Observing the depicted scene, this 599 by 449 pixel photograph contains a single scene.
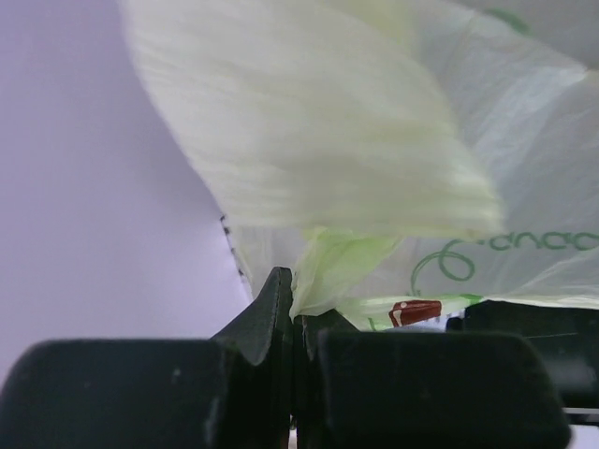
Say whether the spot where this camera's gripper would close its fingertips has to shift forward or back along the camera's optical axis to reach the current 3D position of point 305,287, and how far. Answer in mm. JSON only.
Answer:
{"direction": "back", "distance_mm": 33}

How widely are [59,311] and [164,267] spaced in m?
0.102

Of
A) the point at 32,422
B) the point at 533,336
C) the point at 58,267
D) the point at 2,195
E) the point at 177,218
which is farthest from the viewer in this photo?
the point at 177,218

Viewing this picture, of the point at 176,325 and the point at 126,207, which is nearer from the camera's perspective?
the point at 126,207

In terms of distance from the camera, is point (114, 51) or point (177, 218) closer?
point (114, 51)

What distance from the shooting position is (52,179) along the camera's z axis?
10.70 inches

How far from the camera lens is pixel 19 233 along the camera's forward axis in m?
0.254

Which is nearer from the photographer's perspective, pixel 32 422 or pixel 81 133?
pixel 32 422

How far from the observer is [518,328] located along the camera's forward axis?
193 mm

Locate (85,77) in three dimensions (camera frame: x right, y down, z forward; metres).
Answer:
(-0.171, -0.119, 0.290)

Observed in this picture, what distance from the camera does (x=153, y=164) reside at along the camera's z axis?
0.349 metres

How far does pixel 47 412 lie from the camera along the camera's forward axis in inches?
1.15

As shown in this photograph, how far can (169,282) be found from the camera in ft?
1.217

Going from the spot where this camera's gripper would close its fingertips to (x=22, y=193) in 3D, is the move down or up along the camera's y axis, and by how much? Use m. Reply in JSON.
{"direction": "up", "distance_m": 0.042}

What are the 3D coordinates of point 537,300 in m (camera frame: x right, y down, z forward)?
(0.125, 0.039, 0.192)

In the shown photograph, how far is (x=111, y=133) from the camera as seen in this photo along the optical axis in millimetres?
311

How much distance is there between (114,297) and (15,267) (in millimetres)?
82

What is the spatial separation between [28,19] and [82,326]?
0.755 feet

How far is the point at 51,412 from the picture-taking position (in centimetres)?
2.9

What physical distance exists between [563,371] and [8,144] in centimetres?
35.6

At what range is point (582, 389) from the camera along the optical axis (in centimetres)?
17.0

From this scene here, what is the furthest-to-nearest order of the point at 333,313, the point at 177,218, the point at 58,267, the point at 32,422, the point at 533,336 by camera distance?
the point at 177,218 > the point at 58,267 > the point at 533,336 > the point at 333,313 > the point at 32,422

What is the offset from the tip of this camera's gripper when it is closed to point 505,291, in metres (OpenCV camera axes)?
(0.122, 0.019, 0.060)

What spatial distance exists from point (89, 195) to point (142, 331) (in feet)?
0.440

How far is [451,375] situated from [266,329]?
56 mm

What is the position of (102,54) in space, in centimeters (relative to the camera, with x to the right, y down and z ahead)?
(-16.4, -14.2, 30.1)

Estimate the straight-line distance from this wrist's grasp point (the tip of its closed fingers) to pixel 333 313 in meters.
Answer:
0.057
